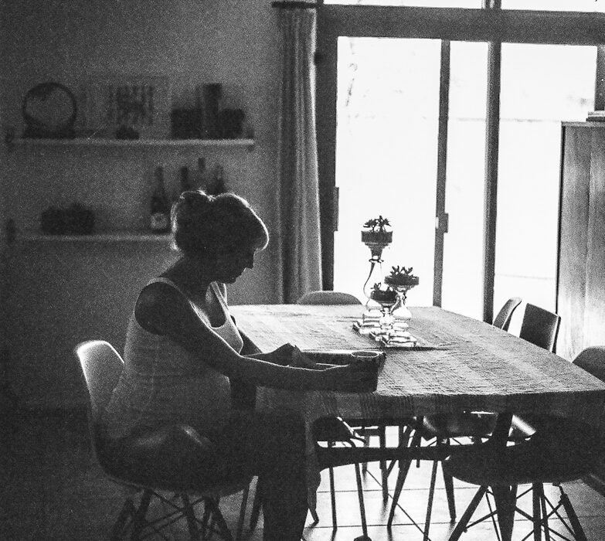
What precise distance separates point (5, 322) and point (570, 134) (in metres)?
3.25

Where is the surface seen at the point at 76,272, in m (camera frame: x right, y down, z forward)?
(-1.27, 0.01, 5.06)

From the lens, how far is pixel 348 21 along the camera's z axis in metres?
5.08

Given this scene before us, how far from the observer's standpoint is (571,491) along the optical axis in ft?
12.7

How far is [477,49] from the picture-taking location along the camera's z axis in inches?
206

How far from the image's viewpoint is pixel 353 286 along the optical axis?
5.34 meters

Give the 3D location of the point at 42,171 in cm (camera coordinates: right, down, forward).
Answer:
(-143, -55, 497)

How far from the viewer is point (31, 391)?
16.6ft

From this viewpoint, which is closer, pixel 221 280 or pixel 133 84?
pixel 221 280

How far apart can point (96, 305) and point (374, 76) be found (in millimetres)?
2055

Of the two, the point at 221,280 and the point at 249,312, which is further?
the point at 249,312

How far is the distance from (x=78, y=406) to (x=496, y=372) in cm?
303

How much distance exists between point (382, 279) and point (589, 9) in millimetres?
2674

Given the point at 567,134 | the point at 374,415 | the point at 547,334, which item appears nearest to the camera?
the point at 374,415

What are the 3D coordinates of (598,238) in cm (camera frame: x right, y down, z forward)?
(146, -16, 448)

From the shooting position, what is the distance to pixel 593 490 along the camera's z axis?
390 centimetres

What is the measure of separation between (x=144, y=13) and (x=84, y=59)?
41 cm

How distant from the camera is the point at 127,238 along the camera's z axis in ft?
15.9

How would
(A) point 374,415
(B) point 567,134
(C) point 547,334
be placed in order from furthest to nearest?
(B) point 567,134 > (C) point 547,334 > (A) point 374,415

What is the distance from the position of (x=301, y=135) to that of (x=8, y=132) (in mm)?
1565

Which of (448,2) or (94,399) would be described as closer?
(94,399)

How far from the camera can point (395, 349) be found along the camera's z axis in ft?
10.1

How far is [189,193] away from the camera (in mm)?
2594
